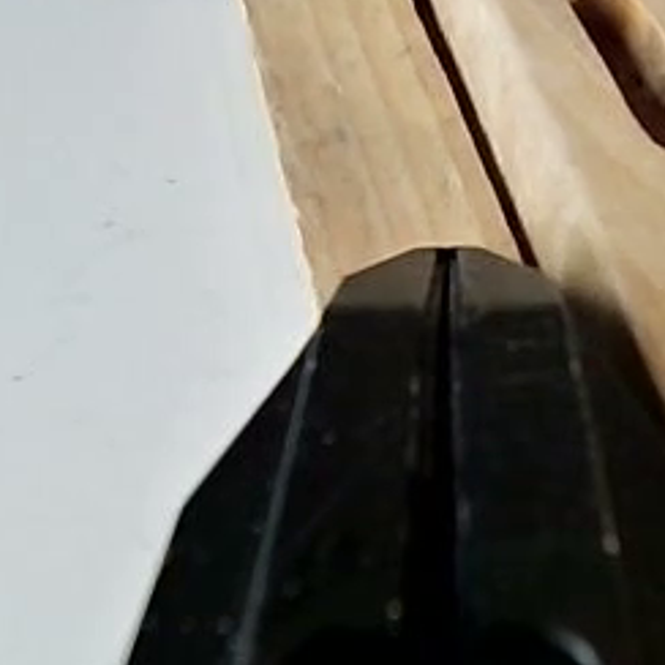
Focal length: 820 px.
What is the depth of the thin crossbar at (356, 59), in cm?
11.7
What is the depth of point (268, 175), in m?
0.11
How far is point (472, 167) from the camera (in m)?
0.11
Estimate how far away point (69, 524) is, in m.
0.08
